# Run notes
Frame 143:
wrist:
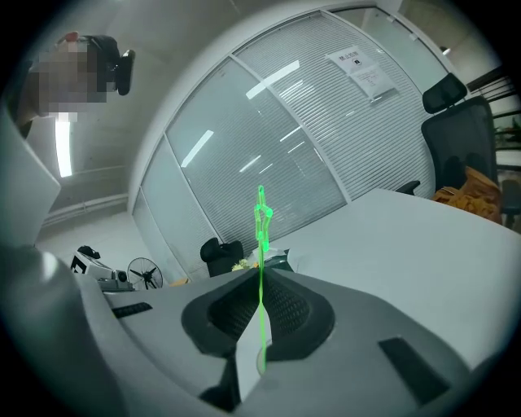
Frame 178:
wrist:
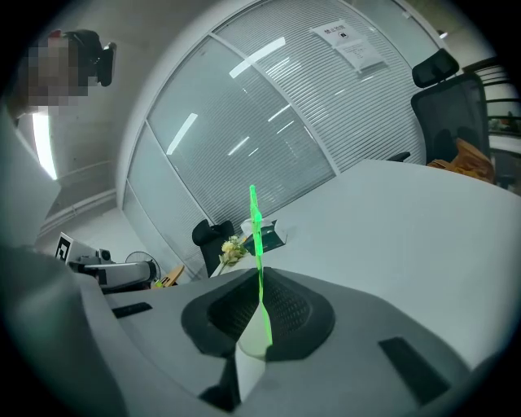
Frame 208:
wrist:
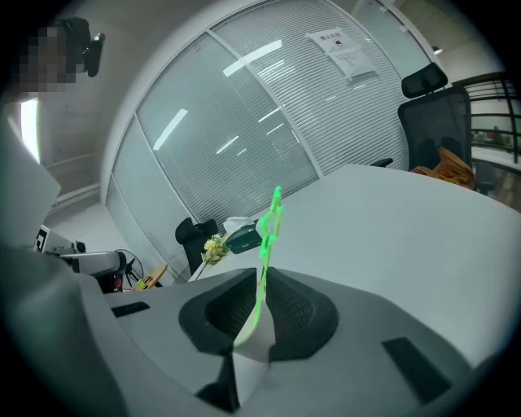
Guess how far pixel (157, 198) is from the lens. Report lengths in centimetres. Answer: Approximately 104.4 cm
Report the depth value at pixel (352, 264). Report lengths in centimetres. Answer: Approximately 18.5 cm
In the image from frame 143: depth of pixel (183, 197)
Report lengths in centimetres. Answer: Approximately 115.8 cm
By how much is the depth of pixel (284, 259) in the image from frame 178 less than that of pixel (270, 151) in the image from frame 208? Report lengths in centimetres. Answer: 39.6 cm
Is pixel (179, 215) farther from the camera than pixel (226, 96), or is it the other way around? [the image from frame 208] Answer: Pixel (179, 215)
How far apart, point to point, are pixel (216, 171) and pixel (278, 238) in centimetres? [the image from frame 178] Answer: Approximately 74.7 cm
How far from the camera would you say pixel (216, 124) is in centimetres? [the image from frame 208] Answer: Approximately 73.7 cm
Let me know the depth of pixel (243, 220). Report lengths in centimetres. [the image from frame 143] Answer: Approximately 98.6 cm
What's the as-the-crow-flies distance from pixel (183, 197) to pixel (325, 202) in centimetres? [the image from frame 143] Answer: Approximately 130.5 cm
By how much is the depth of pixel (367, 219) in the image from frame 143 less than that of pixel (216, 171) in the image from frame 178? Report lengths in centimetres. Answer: 48.5 cm
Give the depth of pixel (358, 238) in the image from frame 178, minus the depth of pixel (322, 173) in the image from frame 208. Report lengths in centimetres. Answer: -48.8 cm
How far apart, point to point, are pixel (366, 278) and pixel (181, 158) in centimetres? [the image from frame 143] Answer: Approximately 152.9 cm
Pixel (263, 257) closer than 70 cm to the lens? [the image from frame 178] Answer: Yes
